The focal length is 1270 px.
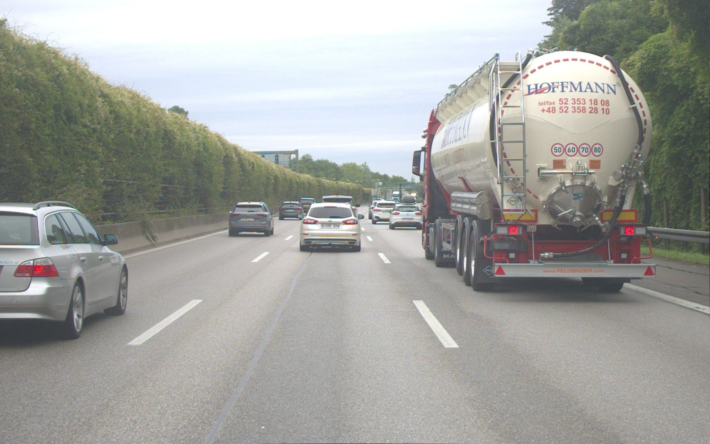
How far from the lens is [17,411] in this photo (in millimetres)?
9132

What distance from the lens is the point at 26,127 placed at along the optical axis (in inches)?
974

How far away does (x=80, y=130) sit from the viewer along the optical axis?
30.4m

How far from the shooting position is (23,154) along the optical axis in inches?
1017

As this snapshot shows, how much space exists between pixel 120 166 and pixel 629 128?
2158cm

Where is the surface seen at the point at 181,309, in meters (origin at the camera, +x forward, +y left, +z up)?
(17.49, 2.37, -1.25)

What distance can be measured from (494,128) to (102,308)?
7448 mm

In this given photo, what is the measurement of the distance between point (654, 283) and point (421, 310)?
330 cm

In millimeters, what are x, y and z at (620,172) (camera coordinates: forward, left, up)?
(17482, -3696, 618)

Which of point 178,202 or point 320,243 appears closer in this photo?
point 320,243

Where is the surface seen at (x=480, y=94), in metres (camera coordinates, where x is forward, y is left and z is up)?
(22.89, -2.32, 2.21)

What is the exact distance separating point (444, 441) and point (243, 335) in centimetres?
635

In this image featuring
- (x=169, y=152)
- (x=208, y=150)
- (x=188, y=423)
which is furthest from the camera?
(x=208, y=150)

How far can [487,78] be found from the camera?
2147 cm

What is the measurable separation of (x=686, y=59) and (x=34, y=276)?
2405 cm

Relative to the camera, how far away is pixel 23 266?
11461 millimetres

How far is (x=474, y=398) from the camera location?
992cm

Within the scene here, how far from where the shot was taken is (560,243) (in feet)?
69.2

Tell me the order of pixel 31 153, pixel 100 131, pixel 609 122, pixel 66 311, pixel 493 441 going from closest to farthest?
pixel 493 441 → pixel 66 311 → pixel 609 122 → pixel 31 153 → pixel 100 131

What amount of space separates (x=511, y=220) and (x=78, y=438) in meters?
12.3

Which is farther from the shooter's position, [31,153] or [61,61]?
[61,61]

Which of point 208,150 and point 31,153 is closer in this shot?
point 31,153

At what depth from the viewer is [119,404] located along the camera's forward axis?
31.1ft
